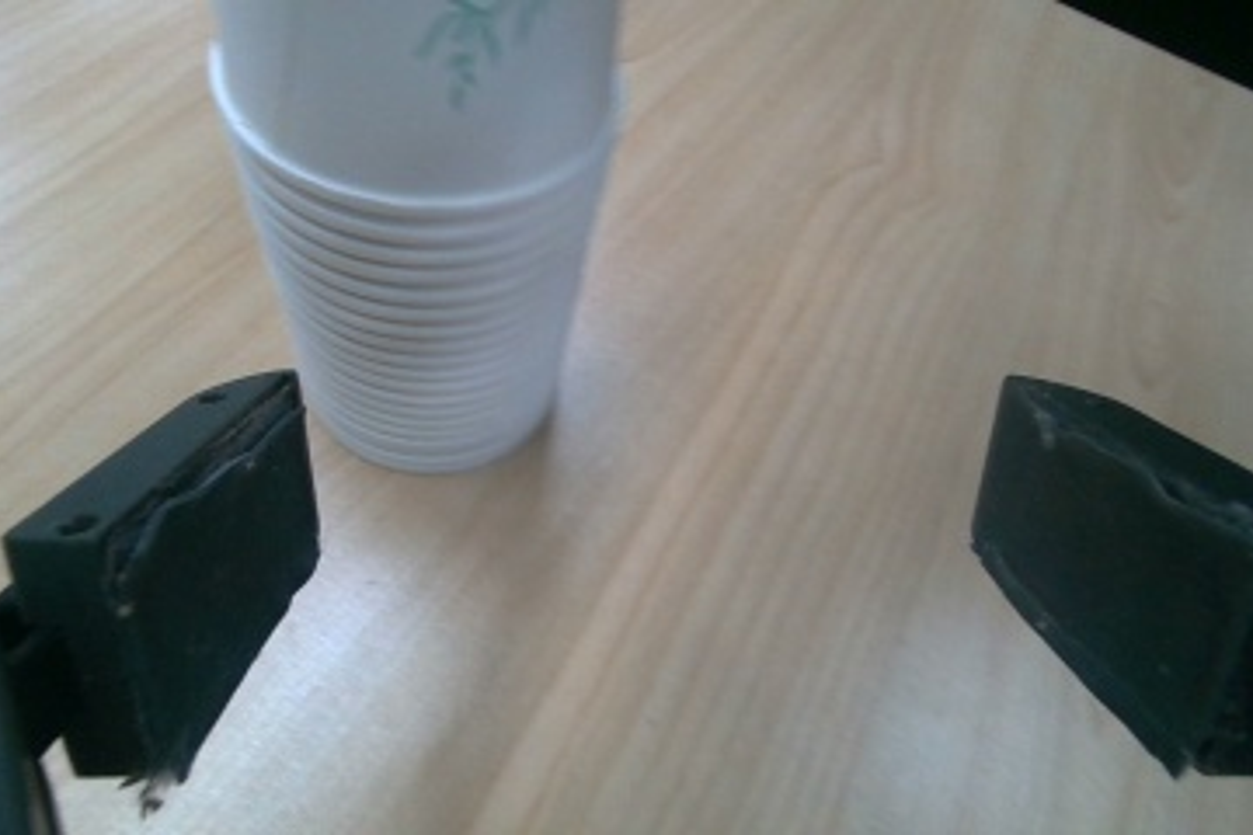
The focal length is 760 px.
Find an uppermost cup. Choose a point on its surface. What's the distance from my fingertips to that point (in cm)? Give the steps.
Where the fingertips would meet: pixel (666, 431), depth ≈ 11.2 cm
Uppermost cup: pixel (422, 95), depth ≈ 10.8 cm
Ahead = object depth - fingertip depth = 10.8 - 11.2 = -0.4 cm
Right of the fingertips ≈ -3.5 cm
Down from the fingertips ≈ -4.8 cm
Total distance = √(ahead² + right² + down²) = √((-0.4)² + (-3.5)² + (-4.8)²) = 6.0 cm
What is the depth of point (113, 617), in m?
0.061
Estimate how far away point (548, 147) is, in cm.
12.5
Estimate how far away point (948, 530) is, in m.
0.222
